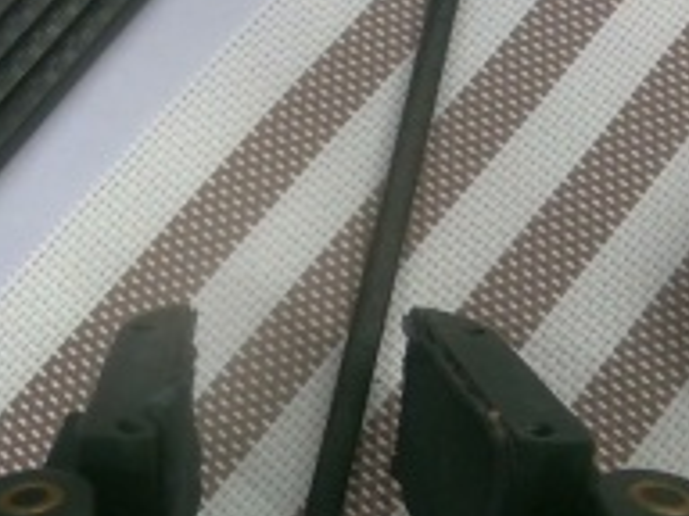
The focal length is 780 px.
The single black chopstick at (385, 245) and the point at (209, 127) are 36 mm apart.
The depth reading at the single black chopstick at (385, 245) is 129 mm.
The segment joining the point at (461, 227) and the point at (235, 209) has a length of 37 mm.
